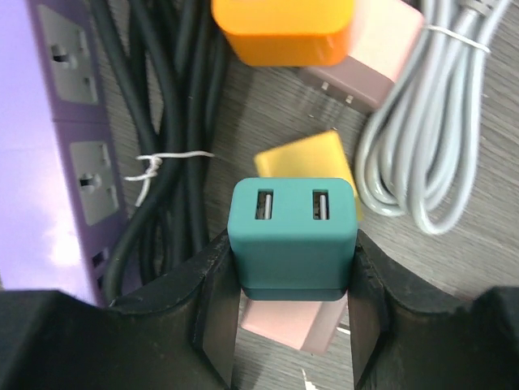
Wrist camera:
The distance separating the power strip from the fingertips is 108 millimetres.
The teal plug sits 108 millimetres from the camera.
